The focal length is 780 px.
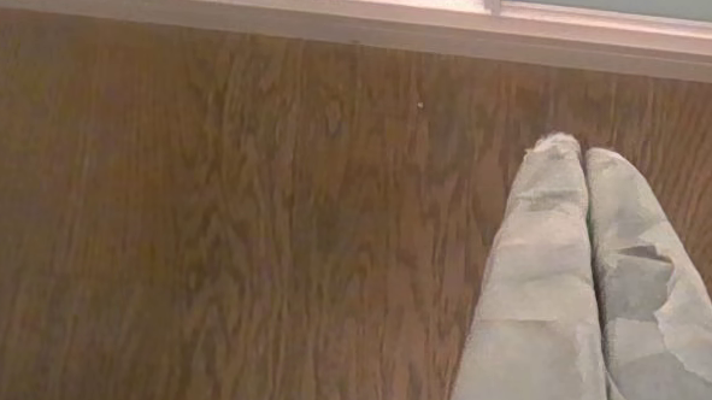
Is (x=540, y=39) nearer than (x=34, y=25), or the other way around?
(x=540, y=39)

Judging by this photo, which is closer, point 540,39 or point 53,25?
point 540,39

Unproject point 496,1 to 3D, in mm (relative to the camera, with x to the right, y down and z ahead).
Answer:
(109, -152, 582)

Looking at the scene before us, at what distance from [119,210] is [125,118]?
8.0cm

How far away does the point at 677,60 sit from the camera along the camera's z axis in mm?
622

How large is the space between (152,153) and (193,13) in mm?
125

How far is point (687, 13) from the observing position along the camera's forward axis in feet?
1.786

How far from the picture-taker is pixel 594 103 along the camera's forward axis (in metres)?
0.656

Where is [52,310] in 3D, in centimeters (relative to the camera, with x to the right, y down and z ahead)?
(-24.4, 9.1, 69.3)

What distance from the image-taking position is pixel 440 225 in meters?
0.658

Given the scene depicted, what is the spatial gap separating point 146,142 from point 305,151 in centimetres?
13.6

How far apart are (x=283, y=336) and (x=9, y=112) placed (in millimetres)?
309

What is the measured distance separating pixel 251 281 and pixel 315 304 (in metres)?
0.057

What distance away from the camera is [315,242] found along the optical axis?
2.202 feet

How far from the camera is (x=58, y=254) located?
70.2cm

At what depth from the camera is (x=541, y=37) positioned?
2.065 ft

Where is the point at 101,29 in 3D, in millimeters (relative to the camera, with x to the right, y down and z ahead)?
(-216, -150, 733)

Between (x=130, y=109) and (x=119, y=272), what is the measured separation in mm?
142

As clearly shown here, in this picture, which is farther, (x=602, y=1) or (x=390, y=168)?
(x=390, y=168)

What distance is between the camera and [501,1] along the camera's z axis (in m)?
0.580

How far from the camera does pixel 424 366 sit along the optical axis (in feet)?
2.099
